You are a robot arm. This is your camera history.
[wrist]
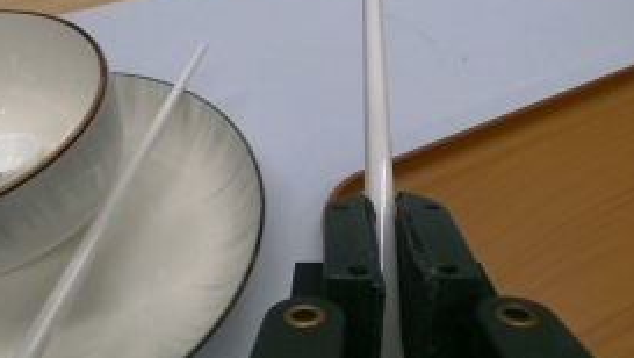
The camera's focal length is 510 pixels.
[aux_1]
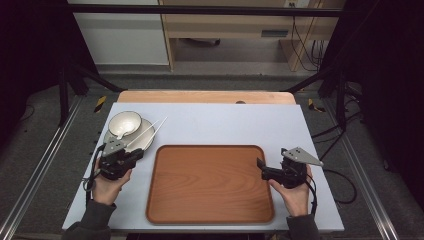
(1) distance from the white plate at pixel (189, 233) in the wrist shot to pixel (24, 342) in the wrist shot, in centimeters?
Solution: Around 7.3 cm, point to point.
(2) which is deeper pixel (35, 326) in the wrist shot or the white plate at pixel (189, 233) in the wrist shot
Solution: Looks like the white plate at pixel (189, 233) in the wrist shot.
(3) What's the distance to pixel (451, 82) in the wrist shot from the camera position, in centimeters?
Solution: I'd say 30.0 cm.
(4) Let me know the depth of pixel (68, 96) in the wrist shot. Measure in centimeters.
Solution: Approximately 21.6 cm.
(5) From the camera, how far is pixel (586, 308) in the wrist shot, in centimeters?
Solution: Approximately 20.0 cm.
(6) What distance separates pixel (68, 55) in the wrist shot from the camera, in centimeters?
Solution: Somewhere near 21.0 cm.
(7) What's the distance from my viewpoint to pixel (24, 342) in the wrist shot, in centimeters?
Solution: I'd estimate 18.2 cm.
